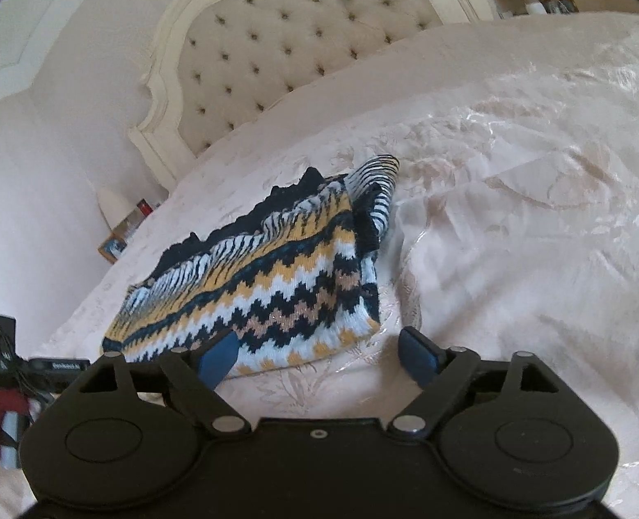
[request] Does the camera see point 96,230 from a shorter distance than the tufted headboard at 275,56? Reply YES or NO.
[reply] NO
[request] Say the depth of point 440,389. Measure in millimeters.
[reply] 67mm
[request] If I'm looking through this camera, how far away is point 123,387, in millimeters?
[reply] 63mm
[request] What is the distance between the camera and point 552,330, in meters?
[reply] 0.082m
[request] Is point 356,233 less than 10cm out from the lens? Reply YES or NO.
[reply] NO
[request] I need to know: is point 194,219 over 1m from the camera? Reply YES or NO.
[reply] NO
